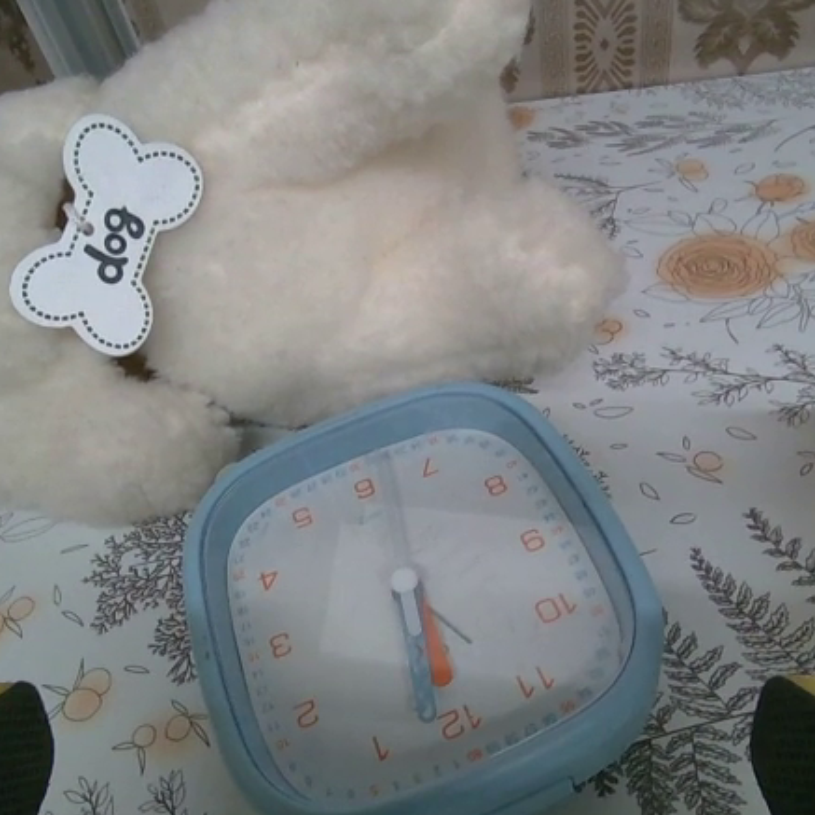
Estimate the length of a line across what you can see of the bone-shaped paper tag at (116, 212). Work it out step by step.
Real span: about 4.7 cm
Edge pixels: (71, 326), (144, 144)
Apparent span = sqrt((144 - 71)^2 + (326 - 144)^2) = 196 px
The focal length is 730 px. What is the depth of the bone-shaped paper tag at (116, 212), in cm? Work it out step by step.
Depth = focal length * real span / apparent span = 730 * 4.7 / 196 = 17.5 cm
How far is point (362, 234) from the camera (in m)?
0.18
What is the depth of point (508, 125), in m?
0.23
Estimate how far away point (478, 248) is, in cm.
17.5
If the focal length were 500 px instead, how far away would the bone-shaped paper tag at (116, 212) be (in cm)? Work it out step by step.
Depth = focal length * real span / apparent span = 500 * 4.7 / 196 = 12.0 cm
